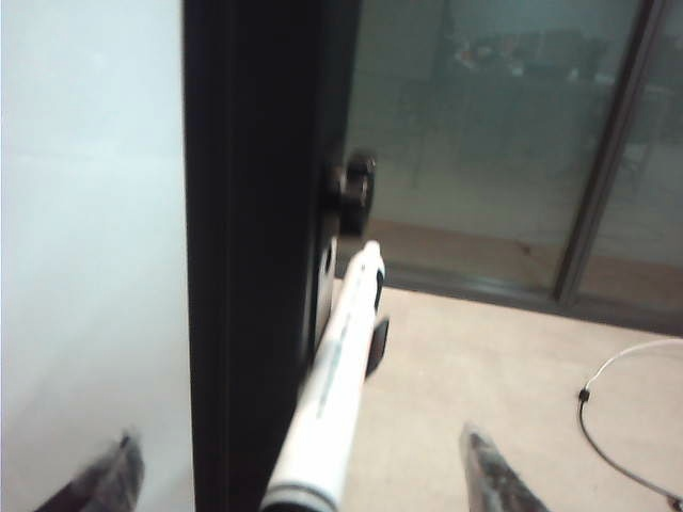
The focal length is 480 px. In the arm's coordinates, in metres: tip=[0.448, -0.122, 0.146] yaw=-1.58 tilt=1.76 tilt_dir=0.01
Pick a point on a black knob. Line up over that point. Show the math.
Black knob: pixel (352, 192)
Going straight down, the gripper lands at: (300, 457)
Error right in the image ~ 0.005 m
Error up in the image ~ 0.036 m
Image right, in the arm's axes = (cos(yaw), sin(yaw)) = (cos(-1.58), sin(-1.58)) = (-0.009, -1.000)
Image up, in the arm's axes = (-sin(yaw), cos(yaw)) = (1.000, -0.009)
Move = error right * image right + error up * image up = 0.005 * (-0.009, -1.000) + 0.036 * (1.000, -0.009) = (0.036, -0.005) m
New position = tip + move = (0.448, -0.122) + (0.036, -0.005) = (0.484, -0.127) m
Distance to move = sqrt(0.036**2 + (-0.005)**2) = 0.036 m
Lined up to begin with (within 0.02 m)? 0.036 >= 0.02, so no
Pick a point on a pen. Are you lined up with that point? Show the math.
Pen: pixel (336, 385)
Going straight down, the gripper lands at: (300, 457)
Error right in the image ~ 0.006 m
Error up in the image ~ 0.022 m
Image right, in the arm's axes = (cos(yaw), sin(yaw)) = (cos(-1.58), sin(-1.58)) = (-0.009, -1.000)
Image up, in the arm's axes = (-sin(yaw), cos(yaw)) = (1.000, -0.009)
Move = error right * image right + error up * image up = 0.006 * (-0.009, -1.000) + 0.022 * (1.000, -0.009) = (0.022, -0.006) m
New position = tip + move = (0.448, -0.122) + (0.022, -0.006) = (0.470, -0.128) m
Distance to move = sqrt(0.022**2 + (-0.006)**2) = 0.023 m
Lined up (within 0.02 m)? 0.023 >= 0.02, so no
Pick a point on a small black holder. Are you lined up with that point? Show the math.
Small black holder: pixel (376, 344)
Going straight down, the gripper lands at: (300, 457)
Error right in the image ~ 0.018 m
Error up in the image ~ 0.053 m
Image right, in the arm's axes = (cos(yaw), sin(yaw)) = (cos(-1.58), sin(-1.58)) = (-0.009, -1.000)
Image up, in the arm's axes = (-sin(yaw), cos(yaw)) = (1.000, -0.009)
Move = error right * image right + error up * image up = 0.018 * (-0.009, -1.000) + 0.053 * (1.000, -0.009) = (0.053, -0.018) m
New position = tip + move = (0.448, -0.122) + (0.053, -0.018) = (0.501, -0.140) m
Distance to move = sqrt(0.053**2 + (-0.018)**2) = 0.056 m
Lined up (within 0.02 m)? 0.056 >= 0.02, so no
